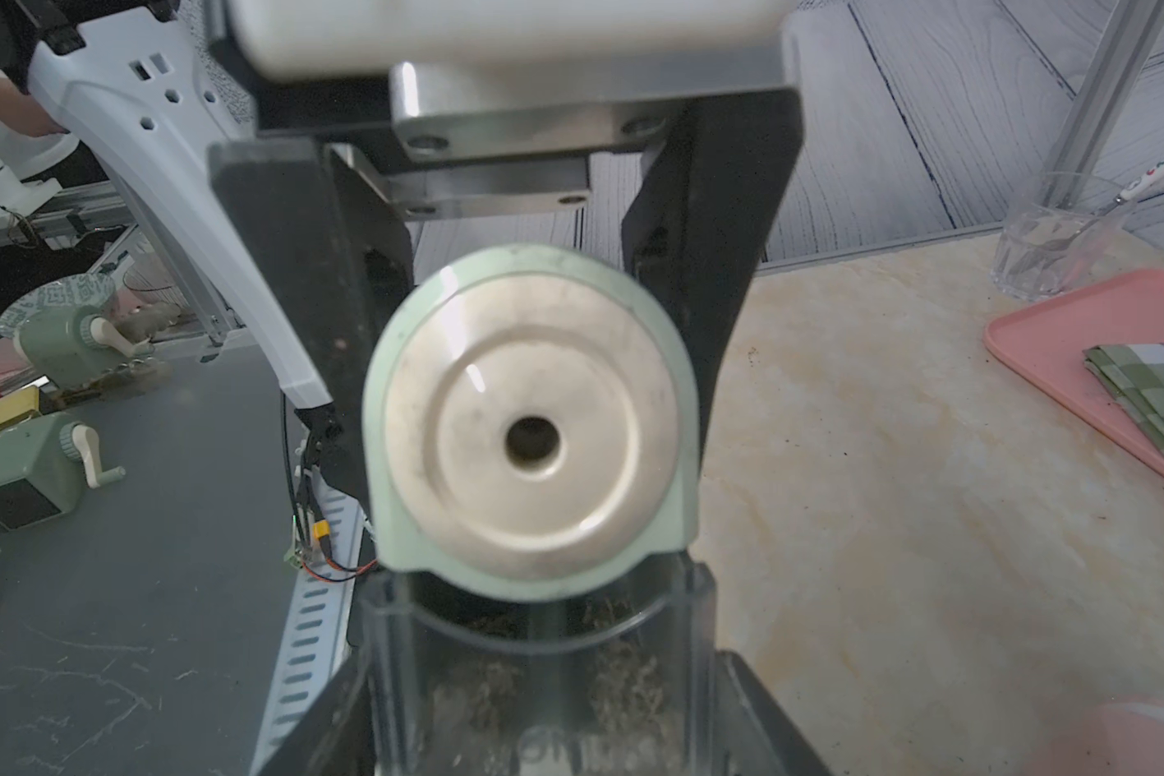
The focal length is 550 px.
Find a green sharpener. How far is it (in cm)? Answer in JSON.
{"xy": [35, 468], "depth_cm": 44.9}
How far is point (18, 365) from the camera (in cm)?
61.3
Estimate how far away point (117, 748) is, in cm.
33.6
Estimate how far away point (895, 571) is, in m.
0.353
